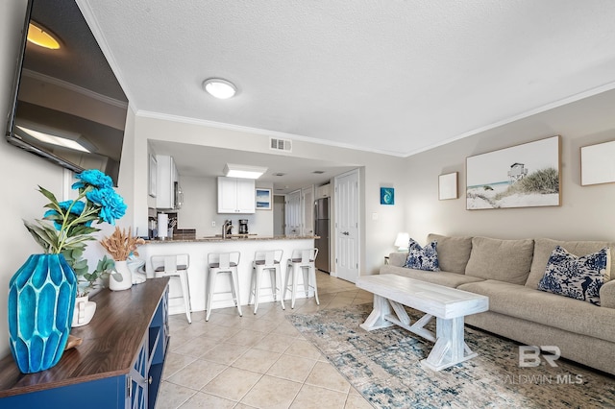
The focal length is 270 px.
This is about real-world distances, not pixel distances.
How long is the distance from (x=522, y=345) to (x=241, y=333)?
2.69 m

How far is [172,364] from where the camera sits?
2.20m

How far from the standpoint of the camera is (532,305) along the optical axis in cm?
230

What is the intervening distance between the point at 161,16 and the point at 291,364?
2687 mm

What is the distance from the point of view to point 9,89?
101 cm

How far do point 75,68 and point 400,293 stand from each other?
276 cm

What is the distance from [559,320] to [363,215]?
9.45 feet

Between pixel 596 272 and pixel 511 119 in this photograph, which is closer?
pixel 596 272

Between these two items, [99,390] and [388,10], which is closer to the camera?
[99,390]

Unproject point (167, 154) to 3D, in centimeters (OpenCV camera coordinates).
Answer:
(-201, -73, 386)

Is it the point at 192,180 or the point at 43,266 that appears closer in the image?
the point at 43,266

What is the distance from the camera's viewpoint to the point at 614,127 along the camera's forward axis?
8.39 feet

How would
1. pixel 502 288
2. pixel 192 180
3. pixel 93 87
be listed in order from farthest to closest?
pixel 192 180
pixel 502 288
pixel 93 87

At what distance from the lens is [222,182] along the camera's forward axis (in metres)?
5.68

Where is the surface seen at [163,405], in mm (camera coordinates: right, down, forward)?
(-912, 1278, 1706)

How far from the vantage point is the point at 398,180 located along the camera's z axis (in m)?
5.00

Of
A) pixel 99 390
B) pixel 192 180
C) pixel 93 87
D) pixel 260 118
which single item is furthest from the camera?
pixel 192 180

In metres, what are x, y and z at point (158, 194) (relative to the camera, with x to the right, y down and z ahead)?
(-2.12, -0.14, 3.82)

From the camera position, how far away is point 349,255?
16.9ft

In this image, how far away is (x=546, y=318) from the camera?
2211 mm

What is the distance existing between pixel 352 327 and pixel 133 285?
213 cm

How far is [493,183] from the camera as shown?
3.57 meters

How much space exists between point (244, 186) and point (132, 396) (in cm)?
504
